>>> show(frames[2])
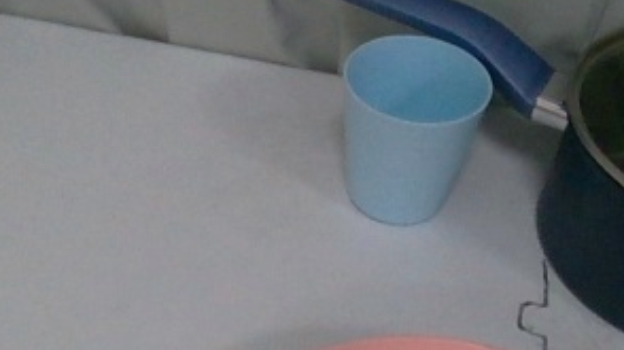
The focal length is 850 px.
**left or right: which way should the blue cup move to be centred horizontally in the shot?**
Left.

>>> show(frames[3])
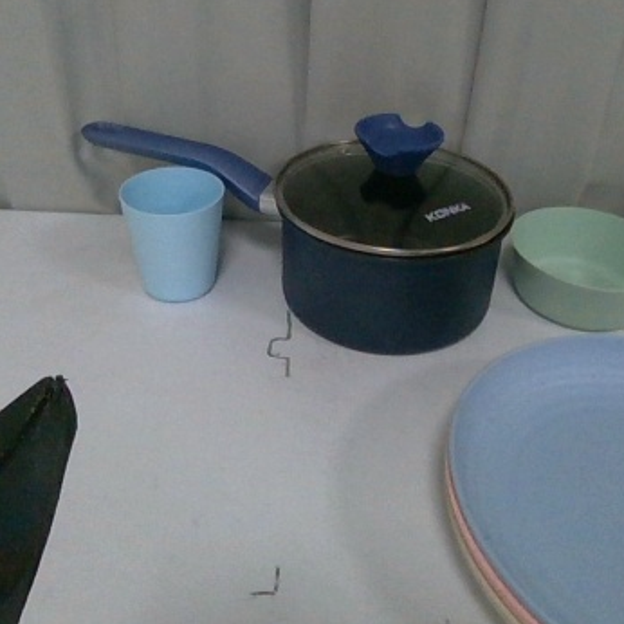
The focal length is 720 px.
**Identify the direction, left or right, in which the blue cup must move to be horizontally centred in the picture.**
Right.

